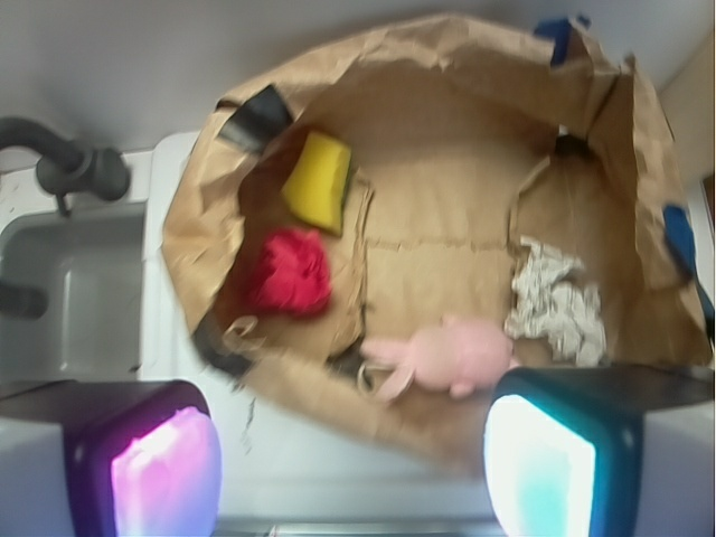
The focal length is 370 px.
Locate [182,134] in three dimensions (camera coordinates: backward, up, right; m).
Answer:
(-0.299, 0.115, -0.130)

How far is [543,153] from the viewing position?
0.897ft

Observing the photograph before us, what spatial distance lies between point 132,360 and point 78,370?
5.8 cm

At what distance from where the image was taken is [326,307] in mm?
261

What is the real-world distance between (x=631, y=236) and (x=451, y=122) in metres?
0.147

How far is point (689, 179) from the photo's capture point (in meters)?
0.245

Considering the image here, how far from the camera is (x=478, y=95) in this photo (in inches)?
9.75

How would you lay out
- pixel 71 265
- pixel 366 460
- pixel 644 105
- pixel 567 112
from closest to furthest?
pixel 644 105 → pixel 567 112 → pixel 366 460 → pixel 71 265

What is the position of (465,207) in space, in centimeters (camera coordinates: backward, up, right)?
(-27.3, 4.9, 9.3)

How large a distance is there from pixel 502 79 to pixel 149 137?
0.884 feet

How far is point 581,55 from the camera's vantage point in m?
0.170

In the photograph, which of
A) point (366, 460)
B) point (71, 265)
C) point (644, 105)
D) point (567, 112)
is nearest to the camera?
point (644, 105)

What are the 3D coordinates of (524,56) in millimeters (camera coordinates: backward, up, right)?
(-186, 115, 97)

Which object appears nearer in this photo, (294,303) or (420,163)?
(294,303)

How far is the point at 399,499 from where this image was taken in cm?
24.5

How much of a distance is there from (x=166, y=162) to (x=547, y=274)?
299mm

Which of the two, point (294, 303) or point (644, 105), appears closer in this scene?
point (644, 105)

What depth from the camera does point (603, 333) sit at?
214 millimetres

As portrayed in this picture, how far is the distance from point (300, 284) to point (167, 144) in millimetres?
181

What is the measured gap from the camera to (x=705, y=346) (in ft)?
0.428

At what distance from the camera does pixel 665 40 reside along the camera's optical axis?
0.699 feet

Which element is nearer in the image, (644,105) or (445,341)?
(644,105)

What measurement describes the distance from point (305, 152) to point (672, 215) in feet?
0.667
